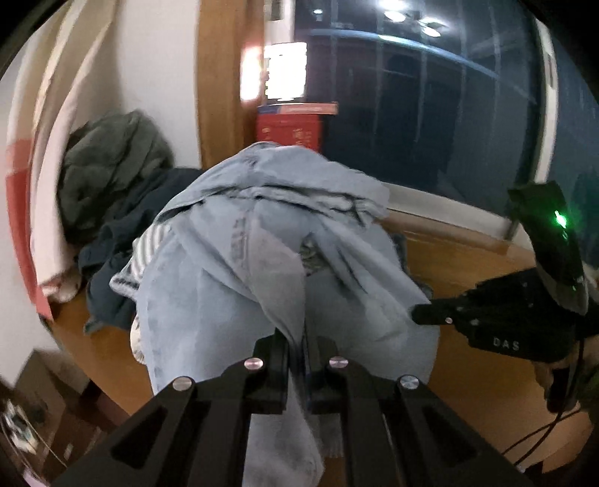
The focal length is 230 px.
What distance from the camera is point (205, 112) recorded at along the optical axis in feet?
1.100

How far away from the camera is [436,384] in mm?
252

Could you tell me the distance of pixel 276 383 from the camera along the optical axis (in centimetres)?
7.2

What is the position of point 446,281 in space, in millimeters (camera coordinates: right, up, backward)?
(299, -59, -392)

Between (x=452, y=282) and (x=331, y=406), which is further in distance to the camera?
(x=452, y=282)

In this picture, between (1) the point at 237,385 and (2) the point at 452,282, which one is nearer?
(1) the point at 237,385

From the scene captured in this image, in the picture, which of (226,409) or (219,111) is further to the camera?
(219,111)

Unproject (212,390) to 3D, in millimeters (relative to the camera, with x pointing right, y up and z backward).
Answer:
(-27, -45, -61)

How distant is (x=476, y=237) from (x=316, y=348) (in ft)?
1.786

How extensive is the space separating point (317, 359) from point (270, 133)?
0.407 meters

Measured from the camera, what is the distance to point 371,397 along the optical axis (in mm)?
56

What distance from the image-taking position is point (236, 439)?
0.139 ft

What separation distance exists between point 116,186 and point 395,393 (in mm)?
484

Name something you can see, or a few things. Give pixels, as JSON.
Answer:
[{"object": "striped garment", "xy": [150, 244]}, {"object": "dark navy garment", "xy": [112, 270]}]

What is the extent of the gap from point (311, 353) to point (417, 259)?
39.0cm

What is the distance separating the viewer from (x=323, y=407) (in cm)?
6.4

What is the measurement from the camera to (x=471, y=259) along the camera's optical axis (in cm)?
37.1

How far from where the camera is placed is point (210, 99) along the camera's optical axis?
0.319 meters
